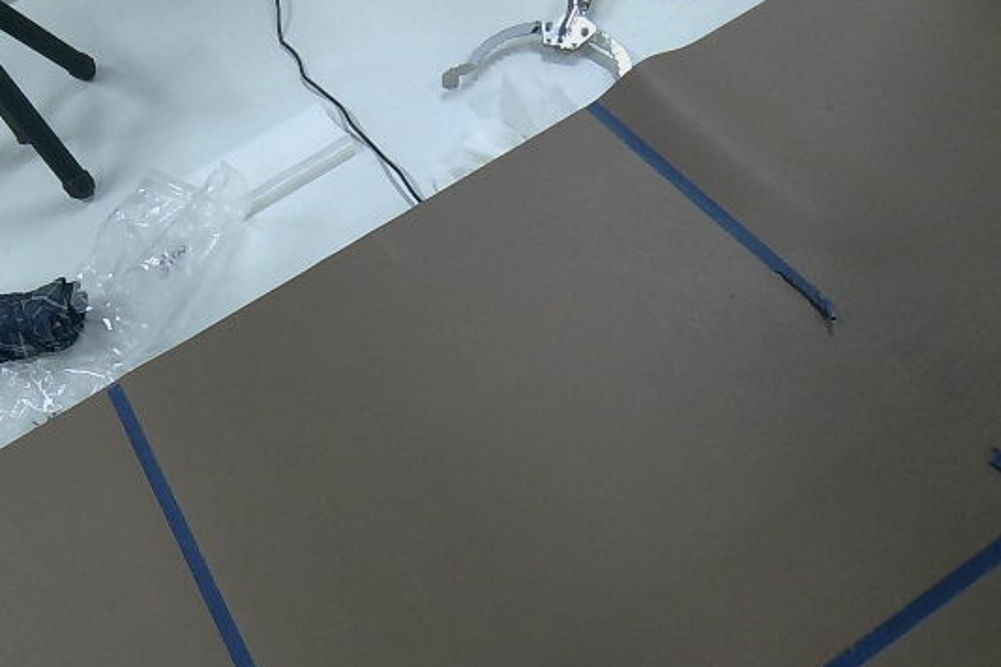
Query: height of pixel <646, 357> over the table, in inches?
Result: Its height is 0.0 in.
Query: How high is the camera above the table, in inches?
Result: The camera is at 18.4 in.
